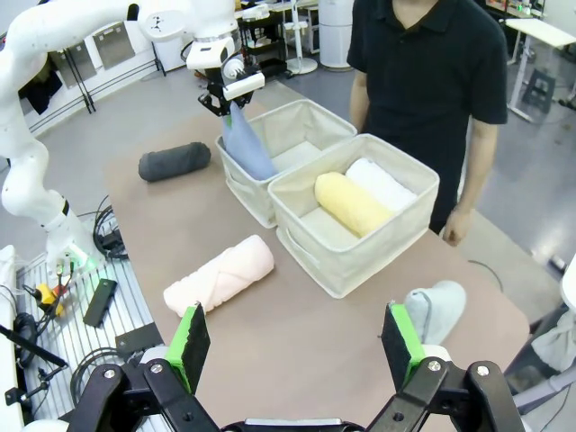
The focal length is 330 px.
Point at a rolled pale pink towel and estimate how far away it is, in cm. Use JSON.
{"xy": [220, 273], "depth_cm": 59.0}
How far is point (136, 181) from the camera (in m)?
0.912
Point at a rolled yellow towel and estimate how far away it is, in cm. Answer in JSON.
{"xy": [349, 204], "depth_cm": 66.5}
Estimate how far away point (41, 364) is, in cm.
69.2
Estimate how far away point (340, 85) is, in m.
2.897
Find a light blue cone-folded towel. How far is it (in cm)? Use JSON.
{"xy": [247, 143], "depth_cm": 71.0}
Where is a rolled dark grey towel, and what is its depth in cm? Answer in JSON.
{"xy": [174, 161], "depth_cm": 85.4}
